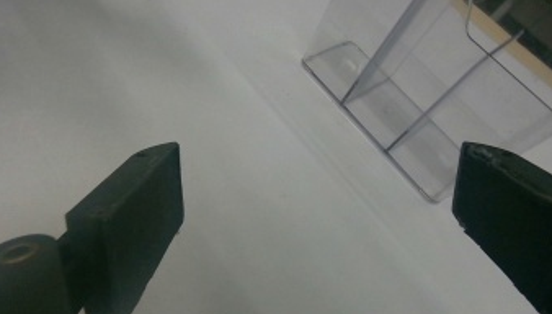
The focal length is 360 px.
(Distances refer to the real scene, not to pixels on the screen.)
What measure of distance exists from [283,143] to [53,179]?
0.112 meters

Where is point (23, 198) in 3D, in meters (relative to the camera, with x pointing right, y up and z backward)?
(-0.104, -0.017, -0.148)

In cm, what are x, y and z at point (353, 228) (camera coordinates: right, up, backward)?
(4.1, -3.7, -18.9)

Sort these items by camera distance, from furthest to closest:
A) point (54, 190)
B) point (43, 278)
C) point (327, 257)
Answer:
point (327, 257)
point (54, 190)
point (43, 278)

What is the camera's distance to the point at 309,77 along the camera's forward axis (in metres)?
0.235

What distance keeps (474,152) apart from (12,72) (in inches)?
7.98

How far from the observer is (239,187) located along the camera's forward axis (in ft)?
0.592

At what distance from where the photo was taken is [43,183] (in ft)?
0.503

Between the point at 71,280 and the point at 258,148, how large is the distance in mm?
135

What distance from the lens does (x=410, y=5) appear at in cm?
16.6

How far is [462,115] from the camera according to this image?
0.170 meters

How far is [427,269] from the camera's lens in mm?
190

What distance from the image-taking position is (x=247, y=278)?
0.160 m

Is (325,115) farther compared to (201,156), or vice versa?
(325,115)

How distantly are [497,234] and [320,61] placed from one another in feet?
0.547

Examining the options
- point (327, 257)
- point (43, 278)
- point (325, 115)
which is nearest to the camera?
point (43, 278)

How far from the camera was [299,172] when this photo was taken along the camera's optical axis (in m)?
0.196

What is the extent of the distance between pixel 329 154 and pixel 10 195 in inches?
6.04

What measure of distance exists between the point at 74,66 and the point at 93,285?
0.515 ft

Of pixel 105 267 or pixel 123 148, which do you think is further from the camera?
pixel 123 148

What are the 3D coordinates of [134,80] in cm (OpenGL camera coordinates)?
(-7.7, 4.1, -19.3)

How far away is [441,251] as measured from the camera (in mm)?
198
